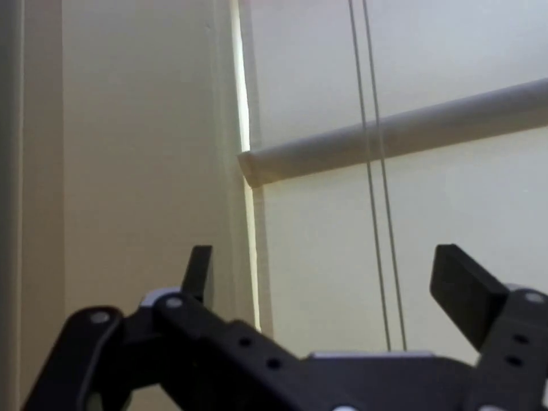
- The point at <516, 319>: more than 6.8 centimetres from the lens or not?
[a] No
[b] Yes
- b
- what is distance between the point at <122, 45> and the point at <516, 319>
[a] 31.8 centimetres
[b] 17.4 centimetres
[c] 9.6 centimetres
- a
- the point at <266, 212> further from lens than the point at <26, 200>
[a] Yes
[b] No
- b
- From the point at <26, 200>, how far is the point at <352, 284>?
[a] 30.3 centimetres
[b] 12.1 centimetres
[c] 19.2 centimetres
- a
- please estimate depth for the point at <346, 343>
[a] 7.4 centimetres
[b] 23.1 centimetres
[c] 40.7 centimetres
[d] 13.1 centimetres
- b
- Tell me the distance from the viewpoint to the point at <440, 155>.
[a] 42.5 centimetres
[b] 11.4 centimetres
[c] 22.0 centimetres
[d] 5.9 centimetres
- c
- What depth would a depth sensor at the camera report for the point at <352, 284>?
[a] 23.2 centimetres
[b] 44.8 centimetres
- a
